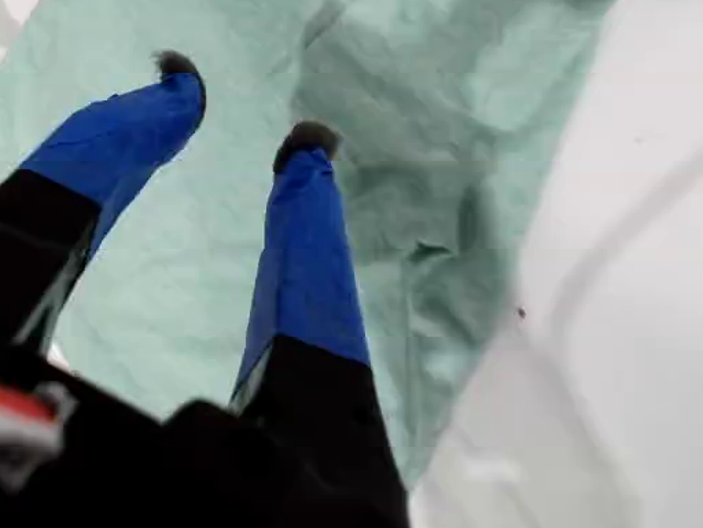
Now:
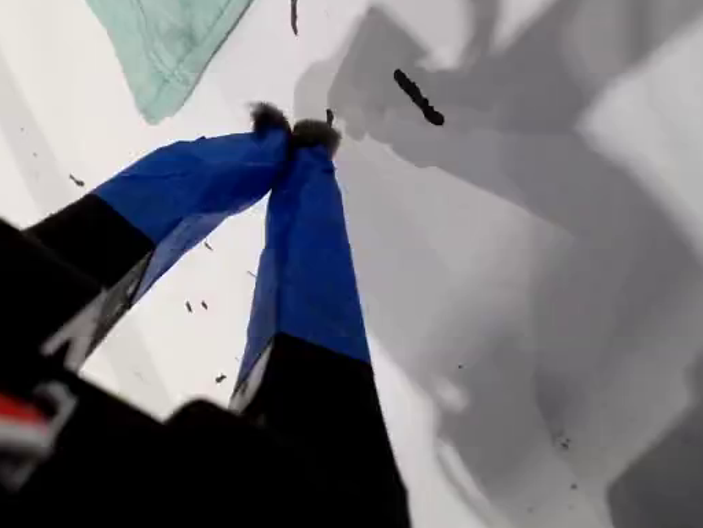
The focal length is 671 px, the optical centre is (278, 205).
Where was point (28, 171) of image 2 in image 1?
out of view
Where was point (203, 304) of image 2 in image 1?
out of view
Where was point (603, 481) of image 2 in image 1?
out of view
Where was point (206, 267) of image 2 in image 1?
out of view
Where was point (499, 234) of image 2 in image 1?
out of view
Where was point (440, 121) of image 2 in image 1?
out of view
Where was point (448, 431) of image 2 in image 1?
out of view
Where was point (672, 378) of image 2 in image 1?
out of view
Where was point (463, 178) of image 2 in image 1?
out of view
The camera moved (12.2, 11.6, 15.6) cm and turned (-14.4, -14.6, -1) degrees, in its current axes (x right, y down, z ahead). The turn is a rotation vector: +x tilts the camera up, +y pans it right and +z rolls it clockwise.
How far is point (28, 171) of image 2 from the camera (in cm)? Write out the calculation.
Same point in image 1: out of view, so can't triangulate
Depth by eye ≈ 31.0 cm
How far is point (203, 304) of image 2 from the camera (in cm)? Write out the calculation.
Same point in image 1: out of view, so can't triangulate
Depth by eye ≈ 24.8 cm
